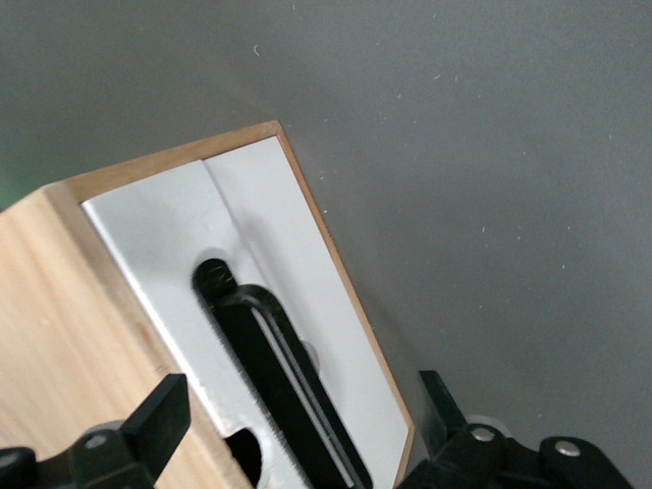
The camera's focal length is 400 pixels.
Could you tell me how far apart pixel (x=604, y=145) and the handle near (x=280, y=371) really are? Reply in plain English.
In the real scene, pixel (x=604, y=145) and the handle near (x=280, y=371) are separated by 25.5 centimeters, point to point.
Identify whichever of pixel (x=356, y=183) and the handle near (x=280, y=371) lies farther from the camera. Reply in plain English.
Checking pixel (x=356, y=183) against the handle near (x=280, y=371), the farther from the camera turns out to be pixel (x=356, y=183).
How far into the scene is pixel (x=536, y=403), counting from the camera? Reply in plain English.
Along the camera's viewing axis, pixel (x=536, y=403) is 36.1 centimeters out.
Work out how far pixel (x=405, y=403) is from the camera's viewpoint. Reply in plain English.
The range from the camera to pixel (x=405, y=403) is 41.2 centimeters.
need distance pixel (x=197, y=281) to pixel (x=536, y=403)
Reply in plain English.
Pixel (x=197, y=281) and pixel (x=536, y=403) sit about 32.6 centimeters from each other.
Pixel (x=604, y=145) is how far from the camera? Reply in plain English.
Pixel (x=604, y=145) has a depth from the camera of 26.0 centimeters.
